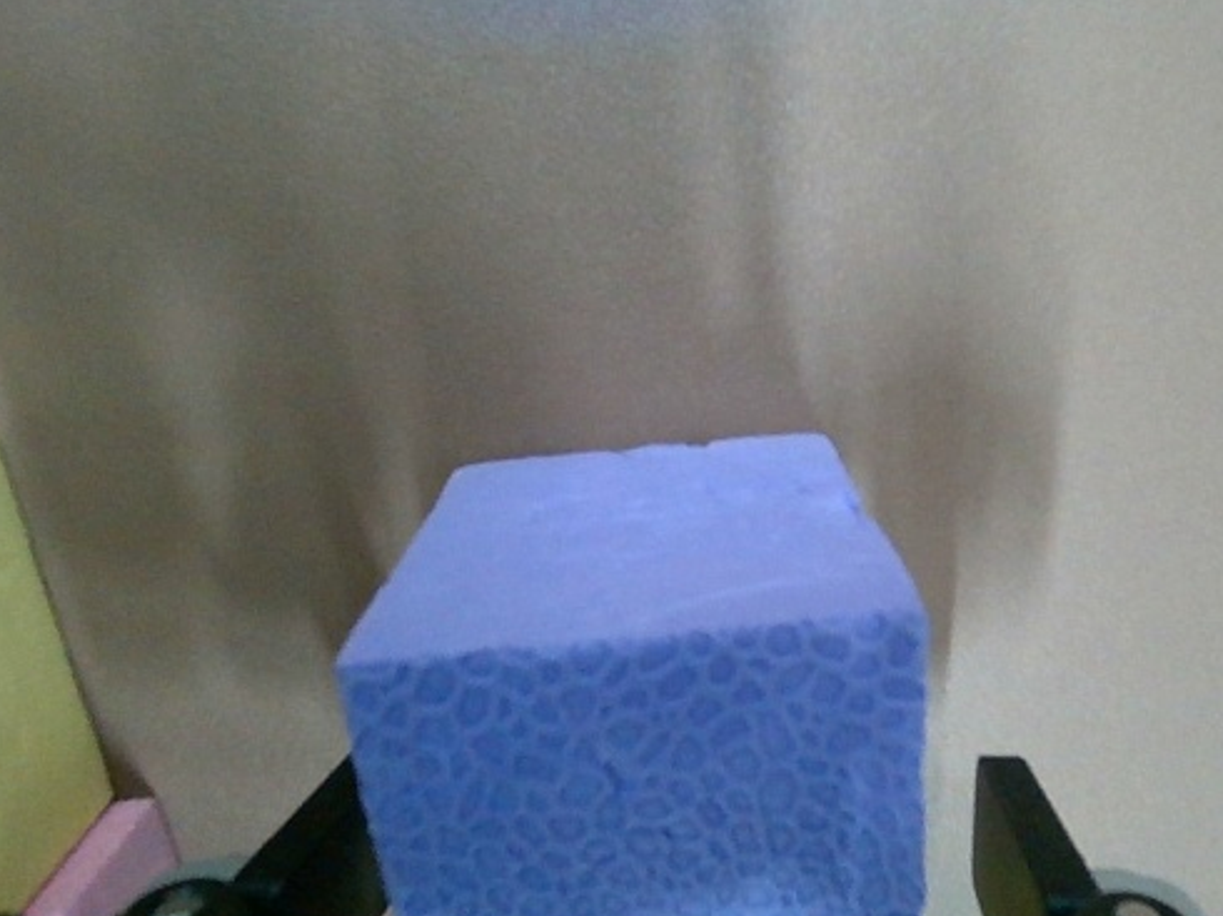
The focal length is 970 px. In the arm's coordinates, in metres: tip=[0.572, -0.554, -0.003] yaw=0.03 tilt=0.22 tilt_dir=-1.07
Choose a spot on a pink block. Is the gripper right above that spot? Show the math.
Pink block: at (128, 847)
Going straight down, the gripper lands at: (691, 781)
Offset right in the image ~ -0.091 m
Offset up in the image ~ 0.002 m
Image right, in the arm's axes = (cos(yaw), sin(yaw)) = (cos(0.03), sin(0.03)) = (1.000, 0.030)
Image up, in the arm's axes = (-sin(yaw), cos(yaw)) = (-0.030, 1.000)
Move = offset right * image right + offset up * image up = -0.091 * (1.000, 0.030) + 0.002 * (-0.030, 1.000) = (-0.091, -0.001) m
Target = tip + move = (0.572, -0.554) + (-0.091, -0.001) = (0.481, -0.555) m
Distance to move = sqrt((-0.091)**2 + (-0.001)**2) = 0.091 m
Lined up (within 0.02 m)? 0.091 >= 0.02, so no
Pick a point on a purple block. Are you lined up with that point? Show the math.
Purple block: at (632, 672)
Going straight down, the gripper lands at: (691, 781)
Offset right in the image ~ -0.006 m
Offset up in the image ~ 0.056 m
Image right, in the arm's axes = (cos(yaw), sin(yaw)) = (cos(0.03), sin(0.03)) = (1.000, 0.030)
Image up, in the arm's axes = (-sin(yaw), cos(yaw)) = (-0.030, 1.000)
Move = offset right * image right + offset up * image up = -0.006 * (1.000, 0.030) + 0.056 * (-0.030, 1.000) = (-0.008, 0.056) m
Target = tip + move = (0.572, -0.554) + (-0.008, 0.056) = (0.564, -0.498) m
Distance to move = sqrt((-0.008)**2 + 0.056**2) = 0.057 m
Lined up (within 0.02 m)? 0.057 >= 0.02, so no
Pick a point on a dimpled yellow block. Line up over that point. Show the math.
Dimpled yellow block: at (28, 784)
Going straight down, the gripper lands at: (691, 781)
Offset right in the image ~ -0.098 m
Offset up in the image ~ 0.019 m
Image right, in the arm's axes = (cos(yaw), sin(yaw)) = (cos(0.03), sin(0.03)) = (1.000, 0.030)
Image up, in the arm's axes = (-sin(yaw), cos(yaw)) = (-0.030, 1.000)
Move = offset right * image right + offset up * image up = -0.098 * (1.000, 0.030) + 0.019 * (-0.030, 1.000) = (-0.099, 0.016) m
Target = tip + move = (0.572, -0.554) + (-0.099, 0.016) = (0.473, -0.538) m
Distance to move = sqrt((-0.099)**2 + 0.016**2) = 0.100 m
Lined up to begin with (within 0.02 m)? 0.100 >= 0.02, so no
